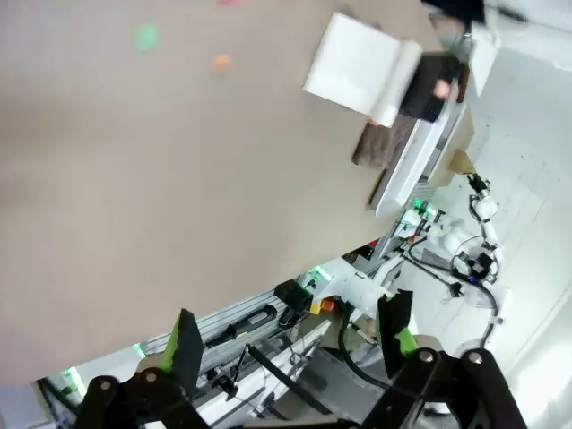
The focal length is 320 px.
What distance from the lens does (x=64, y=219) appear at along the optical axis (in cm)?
21.4

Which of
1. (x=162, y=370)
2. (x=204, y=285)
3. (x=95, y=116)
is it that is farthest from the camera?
(x=204, y=285)

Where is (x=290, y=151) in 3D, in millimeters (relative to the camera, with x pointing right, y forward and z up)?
(6, 412, 81)

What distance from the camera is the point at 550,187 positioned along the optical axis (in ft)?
8.93

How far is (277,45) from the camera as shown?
29.2 centimetres

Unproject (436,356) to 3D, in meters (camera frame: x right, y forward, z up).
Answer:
(0.049, 0.090, -0.046)

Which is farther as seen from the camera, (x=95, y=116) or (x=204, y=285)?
(x=204, y=285)

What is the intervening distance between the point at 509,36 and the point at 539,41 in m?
0.07

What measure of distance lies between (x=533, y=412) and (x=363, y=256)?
2.20 metres

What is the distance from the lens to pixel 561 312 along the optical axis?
2558mm

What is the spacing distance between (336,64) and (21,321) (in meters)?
0.42

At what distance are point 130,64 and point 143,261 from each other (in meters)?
0.19

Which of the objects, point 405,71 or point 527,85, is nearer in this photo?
point 405,71

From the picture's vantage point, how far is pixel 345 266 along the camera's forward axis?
42.96 inches

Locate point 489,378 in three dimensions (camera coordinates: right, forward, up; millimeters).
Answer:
(62, 76, -49)

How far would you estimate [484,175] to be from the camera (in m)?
3.18

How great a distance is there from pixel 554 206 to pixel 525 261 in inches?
28.02

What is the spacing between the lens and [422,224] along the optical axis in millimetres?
2143

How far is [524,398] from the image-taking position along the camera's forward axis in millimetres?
2174

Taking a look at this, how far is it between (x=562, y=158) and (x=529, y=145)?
436mm

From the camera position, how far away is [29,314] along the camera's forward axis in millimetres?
215

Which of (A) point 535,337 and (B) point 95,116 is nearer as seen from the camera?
(B) point 95,116

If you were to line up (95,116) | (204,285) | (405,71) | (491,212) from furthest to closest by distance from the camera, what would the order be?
(491,212) → (204,285) → (405,71) → (95,116)
